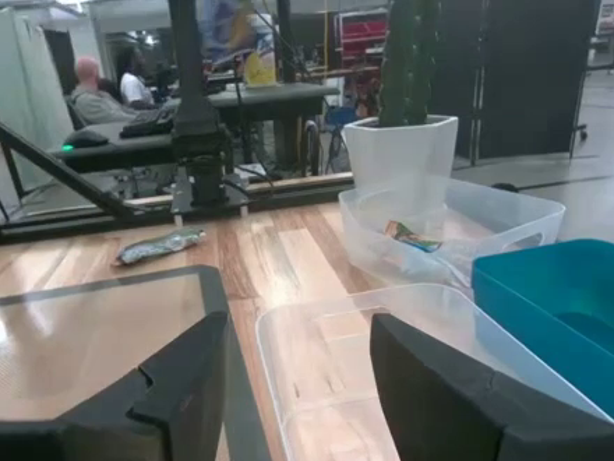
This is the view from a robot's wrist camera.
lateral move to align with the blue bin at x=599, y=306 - 28.1 cm right
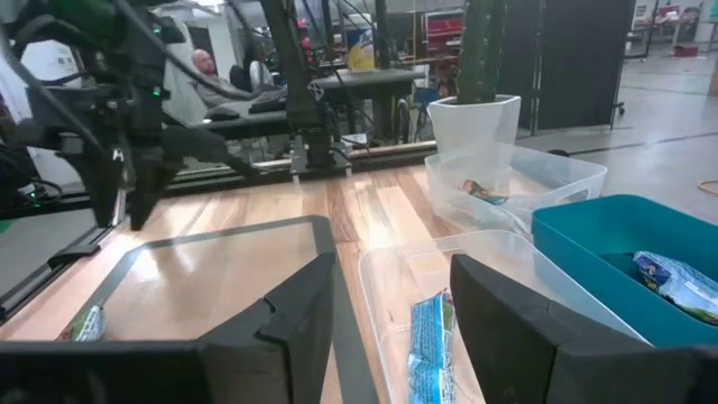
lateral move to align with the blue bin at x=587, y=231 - 23.4 cm right
